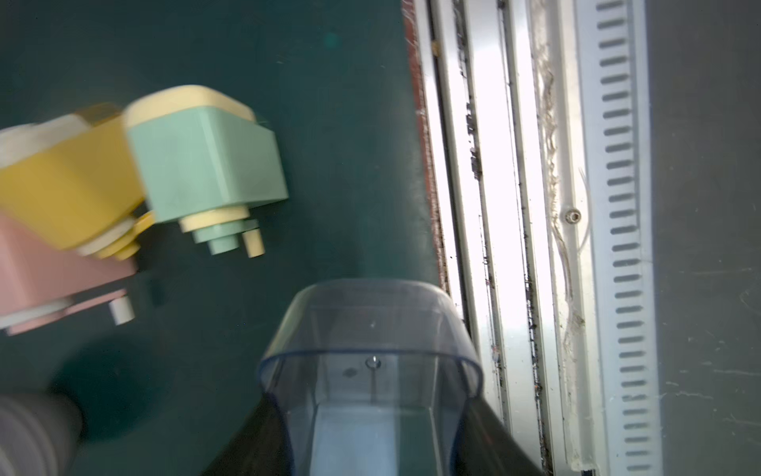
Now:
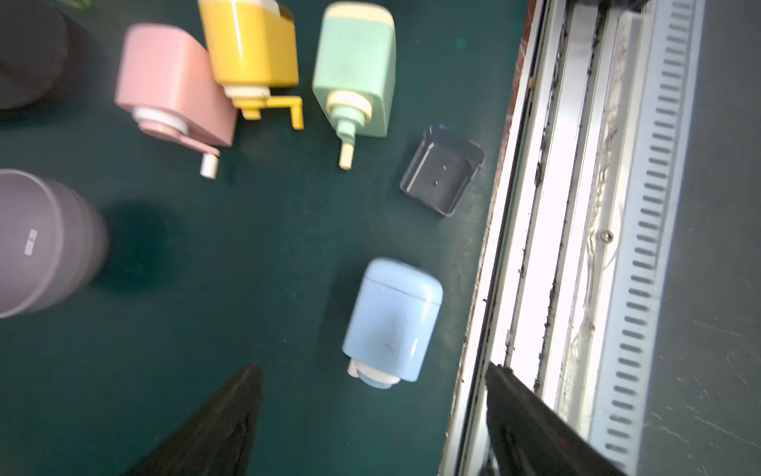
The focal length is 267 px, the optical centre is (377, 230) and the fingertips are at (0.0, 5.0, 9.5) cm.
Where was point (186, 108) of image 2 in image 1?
[46, 293]
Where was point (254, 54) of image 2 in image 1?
[79, 204]
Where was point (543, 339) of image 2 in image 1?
[533, 342]
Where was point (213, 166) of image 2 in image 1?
[127, 308]
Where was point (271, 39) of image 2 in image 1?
[92, 164]
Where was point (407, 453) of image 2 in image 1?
out of view
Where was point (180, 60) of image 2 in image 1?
[6, 259]
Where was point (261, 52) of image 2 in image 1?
[85, 196]
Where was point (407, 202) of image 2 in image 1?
[345, 260]
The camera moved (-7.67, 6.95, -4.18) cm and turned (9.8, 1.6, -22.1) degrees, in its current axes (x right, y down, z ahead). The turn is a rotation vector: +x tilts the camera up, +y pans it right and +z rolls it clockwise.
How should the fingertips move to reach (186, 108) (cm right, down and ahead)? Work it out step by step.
In image 1: (46, 293)
Lens distortion: small
Without the rotation = (46, 293) rotated by (-9.8, -1.6, 22.1) degrees = (13, 204)
Disparity in x = 13 - 186 = -173 px
Pixels from centre = 13 - 377 = -364 px
Depth = (focal length · move right - pixels from centre · move ahead) / disparity = (267 · (-7.67) - (-364) · (-4.18)) / (-173) = (-2047.89 - 1521.52) / (-173) = -3569.41 / (-173) = 20.6 cm
Right of the camera ≈ -14.8 cm
Down from the camera ≈ -8.9 cm
From the fingertips = (right, down, depth) - fingertips = (-14.8, -8.9, 20.6) - (0.0, 5.0, 9.5) = (-14.8, -13.9, 11.1) cm
Is that point where the fingertips would close? no
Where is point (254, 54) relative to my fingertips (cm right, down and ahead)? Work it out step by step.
In image 1: (79, 204)
Lens distortion: small
Without the rotation = (79, 204) rotated by (-9.8, -1.6, 22.1) degrees = (97, 138)
Disparity in x = 97 - 254 = -157 px
Pixels from centre = 97 - 377 = -280 px
Depth = (focal length · move right - pixels from centre · move ahead) / disparity = (267 · (-7.67) - (-280) · (-4.18)) / (-157) = (-2047.89 - 1170.4) / (-157) = -3218.29 / (-157) = 20.5 cm
Right of the camera ≈ -9.4 cm
Down from the camera ≈ -12.7 cm
From the fingertips = (right, down, depth) - fingertips = (-9.4, -12.7, 20.5) - (0.0, 5.0, 9.5) = (-9.4, -17.7, 11.0) cm
Is that point where the fingertips would close? no
